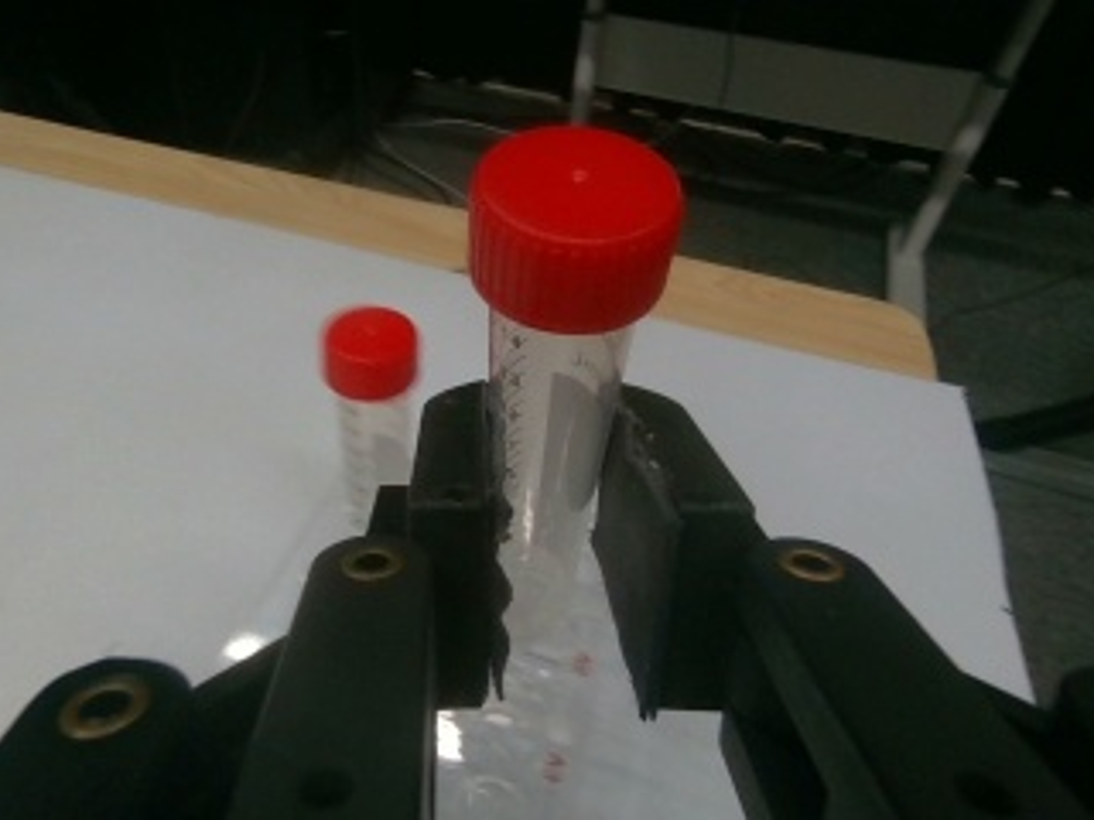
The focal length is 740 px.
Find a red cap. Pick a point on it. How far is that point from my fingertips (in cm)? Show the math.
Where the fingertips would meet: pixel (532, 465), depth ≈ 11.2 cm
Red cap: pixel (572, 189), depth ≈ 5.9 cm
Forward = object depth − fingertip depth = 5.9 − 11.2 = -5.3 cm
Right of the fingertips ≈ -0.1 cm
Down from the fingertips ≈ -2.6 cm
Distance = √(forward² + right² + down²) = √((-5.3)² + (-0.1)² + (-2.6)²) = 5.9 cm
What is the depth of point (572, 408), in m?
0.073
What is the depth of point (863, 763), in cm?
4.8
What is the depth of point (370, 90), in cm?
165.9
